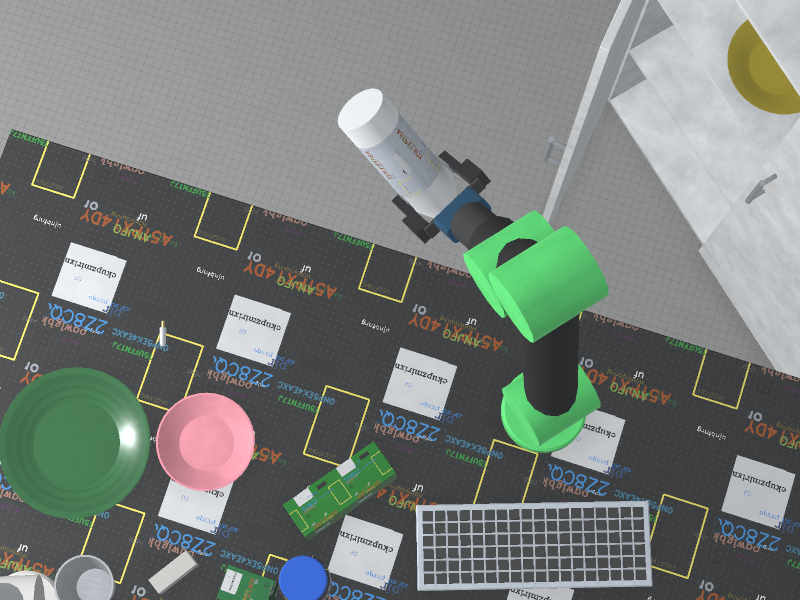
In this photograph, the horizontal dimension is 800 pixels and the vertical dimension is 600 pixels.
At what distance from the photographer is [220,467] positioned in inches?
108.23

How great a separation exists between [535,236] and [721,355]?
627 millimetres

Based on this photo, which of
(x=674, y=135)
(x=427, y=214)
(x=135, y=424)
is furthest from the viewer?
(x=674, y=135)

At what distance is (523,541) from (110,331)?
72.4cm

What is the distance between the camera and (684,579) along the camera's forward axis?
272.2 centimetres

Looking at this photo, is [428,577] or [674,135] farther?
[674,135]

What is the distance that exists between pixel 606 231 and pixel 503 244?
1.399m

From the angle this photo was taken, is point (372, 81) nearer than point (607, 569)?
No

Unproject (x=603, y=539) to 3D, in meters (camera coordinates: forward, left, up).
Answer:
(2.717, -0.311, -0.366)

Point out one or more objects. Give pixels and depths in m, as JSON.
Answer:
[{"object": "keyboard", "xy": [533, 545], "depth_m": 2.718}, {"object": "bottle", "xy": [397, 152], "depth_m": 2.493}]

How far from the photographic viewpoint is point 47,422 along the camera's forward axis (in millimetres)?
2763

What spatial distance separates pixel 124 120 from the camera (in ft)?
12.132

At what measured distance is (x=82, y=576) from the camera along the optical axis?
8.915ft

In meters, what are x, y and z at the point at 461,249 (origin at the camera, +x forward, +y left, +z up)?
(3.646, -0.126, 0.104)

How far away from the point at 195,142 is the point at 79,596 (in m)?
1.252

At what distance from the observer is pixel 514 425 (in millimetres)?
2732

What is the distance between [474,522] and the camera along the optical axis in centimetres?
272.1

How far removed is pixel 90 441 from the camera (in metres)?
2.757
